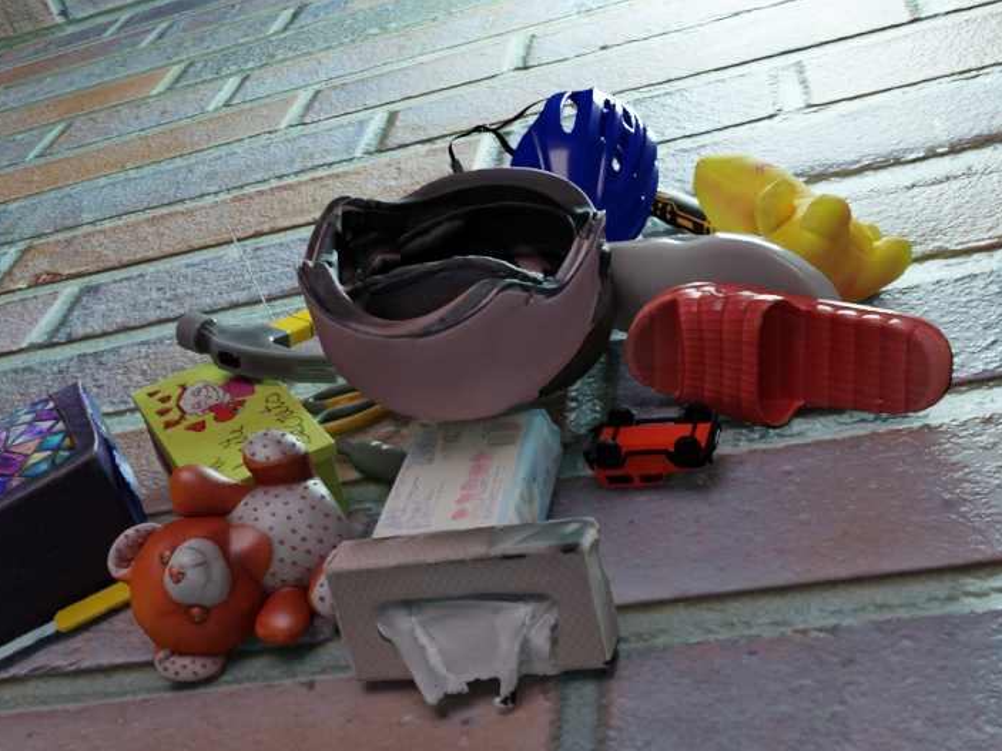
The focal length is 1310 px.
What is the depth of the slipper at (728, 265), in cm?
108.4
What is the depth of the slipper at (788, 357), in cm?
96.7
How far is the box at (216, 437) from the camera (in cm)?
111.7
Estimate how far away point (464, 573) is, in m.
0.81
